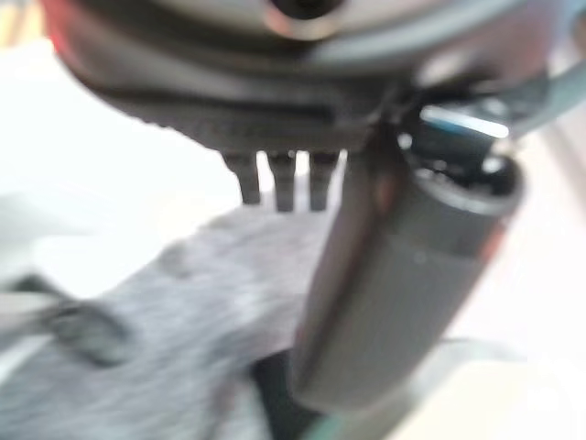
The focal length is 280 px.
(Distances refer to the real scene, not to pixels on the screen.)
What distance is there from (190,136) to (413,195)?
50 millimetres

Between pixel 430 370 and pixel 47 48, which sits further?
pixel 47 48

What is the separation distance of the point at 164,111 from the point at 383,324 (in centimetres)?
6.6

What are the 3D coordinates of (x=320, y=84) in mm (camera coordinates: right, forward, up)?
(2, 47, 25)

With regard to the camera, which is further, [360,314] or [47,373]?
[47,373]

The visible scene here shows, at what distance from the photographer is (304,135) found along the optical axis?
0.200ft

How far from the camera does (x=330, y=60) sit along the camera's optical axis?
0.044 meters

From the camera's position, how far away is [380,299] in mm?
62

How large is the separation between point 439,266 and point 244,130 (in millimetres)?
50

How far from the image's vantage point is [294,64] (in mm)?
45

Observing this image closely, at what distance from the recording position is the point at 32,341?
343 mm

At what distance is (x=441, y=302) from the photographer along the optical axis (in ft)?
0.200

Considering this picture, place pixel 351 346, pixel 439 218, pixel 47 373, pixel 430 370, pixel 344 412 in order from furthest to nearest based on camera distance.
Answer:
pixel 47 373
pixel 430 370
pixel 344 412
pixel 351 346
pixel 439 218

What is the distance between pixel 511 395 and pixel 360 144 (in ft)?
0.795

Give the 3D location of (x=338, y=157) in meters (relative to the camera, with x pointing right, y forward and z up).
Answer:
(0.011, 0.094, 0.025)

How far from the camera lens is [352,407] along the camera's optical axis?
89 millimetres

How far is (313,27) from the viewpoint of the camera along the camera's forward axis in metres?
0.041

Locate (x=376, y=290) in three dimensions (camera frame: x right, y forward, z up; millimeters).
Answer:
(16, 61, -13)

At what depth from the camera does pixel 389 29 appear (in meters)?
0.040

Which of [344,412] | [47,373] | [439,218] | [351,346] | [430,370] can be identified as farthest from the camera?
[47,373]

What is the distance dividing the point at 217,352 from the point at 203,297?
0.312ft

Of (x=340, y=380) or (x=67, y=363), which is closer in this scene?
(x=340, y=380)

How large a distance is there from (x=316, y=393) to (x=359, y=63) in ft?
0.295
